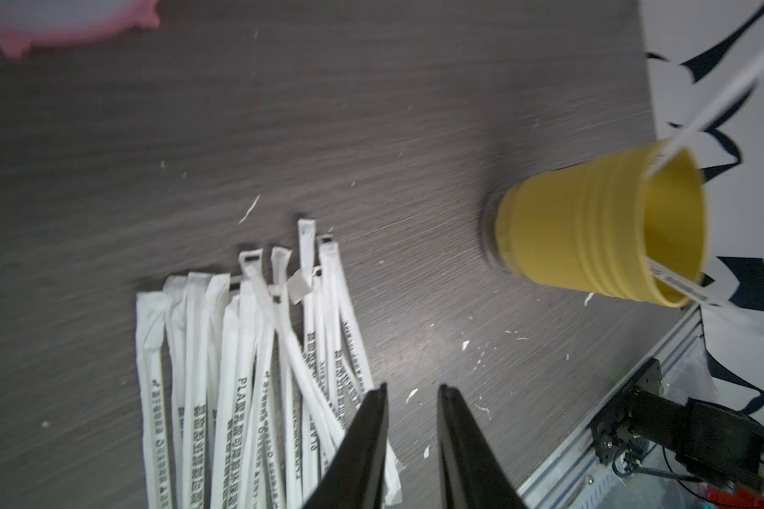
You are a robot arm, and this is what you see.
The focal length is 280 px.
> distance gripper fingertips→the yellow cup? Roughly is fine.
Around 20 centimetres.
